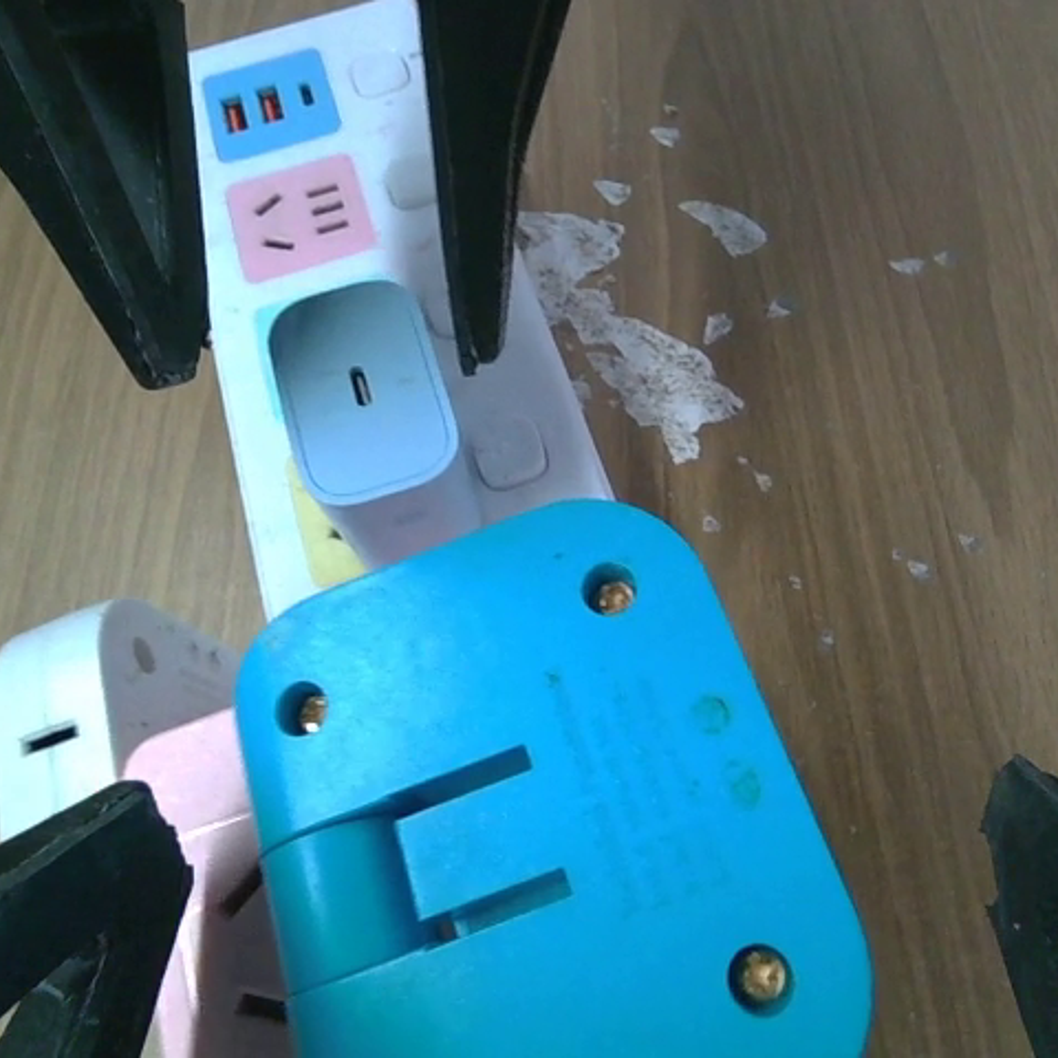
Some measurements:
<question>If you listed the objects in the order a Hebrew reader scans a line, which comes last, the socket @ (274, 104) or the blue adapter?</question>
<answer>The socket</answer>
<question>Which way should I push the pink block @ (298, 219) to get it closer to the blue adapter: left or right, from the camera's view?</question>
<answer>Right</answer>
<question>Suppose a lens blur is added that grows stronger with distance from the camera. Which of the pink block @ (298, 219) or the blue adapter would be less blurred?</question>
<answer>The blue adapter</answer>
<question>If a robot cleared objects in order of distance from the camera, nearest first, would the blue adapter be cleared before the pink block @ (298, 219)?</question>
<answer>Yes</answer>
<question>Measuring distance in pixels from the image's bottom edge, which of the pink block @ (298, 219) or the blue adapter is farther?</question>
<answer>The pink block</answer>
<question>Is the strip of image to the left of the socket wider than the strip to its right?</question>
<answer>No</answer>
